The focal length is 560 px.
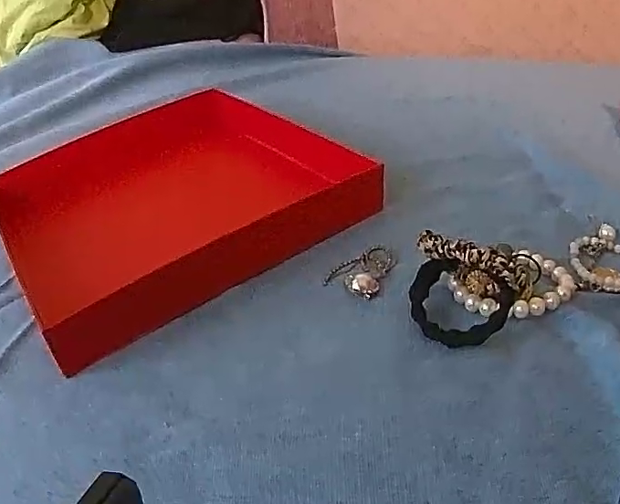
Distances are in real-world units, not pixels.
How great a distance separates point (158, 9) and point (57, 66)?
0.544 ft

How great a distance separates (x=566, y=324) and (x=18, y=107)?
0.629 metres

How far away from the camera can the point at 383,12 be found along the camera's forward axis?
696 millimetres

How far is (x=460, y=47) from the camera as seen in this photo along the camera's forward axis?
2.300 ft

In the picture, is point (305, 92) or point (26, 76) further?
point (26, 76)

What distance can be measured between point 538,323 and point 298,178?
0.724 feet

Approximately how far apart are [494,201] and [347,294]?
0.142 metres

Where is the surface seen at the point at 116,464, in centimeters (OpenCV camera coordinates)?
(-9.2, 9.4, 23.5)

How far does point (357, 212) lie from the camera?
373 mm

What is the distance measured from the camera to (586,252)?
329 mm

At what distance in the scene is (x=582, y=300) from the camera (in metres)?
0.290

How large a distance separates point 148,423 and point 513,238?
248mm

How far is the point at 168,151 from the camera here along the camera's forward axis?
48.9cm

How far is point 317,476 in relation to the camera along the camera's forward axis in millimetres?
222

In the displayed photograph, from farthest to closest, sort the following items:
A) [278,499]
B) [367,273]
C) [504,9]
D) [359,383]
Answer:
[504,9] → [367,273] → [359,383] → [278,499]

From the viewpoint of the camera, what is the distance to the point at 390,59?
66.7cm

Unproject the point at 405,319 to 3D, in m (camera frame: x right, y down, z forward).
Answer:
(0.051, 0.036, 0.295)

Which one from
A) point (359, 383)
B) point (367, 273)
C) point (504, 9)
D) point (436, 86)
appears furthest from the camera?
point (504, 9)

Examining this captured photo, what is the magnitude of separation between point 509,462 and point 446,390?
48mm

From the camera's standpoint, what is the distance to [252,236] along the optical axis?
32.5cm

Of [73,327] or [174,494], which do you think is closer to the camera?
[174,494]

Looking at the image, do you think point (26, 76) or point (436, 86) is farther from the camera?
point (26, 76)

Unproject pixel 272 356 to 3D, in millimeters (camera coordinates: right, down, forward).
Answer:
(-19, 53, 282)
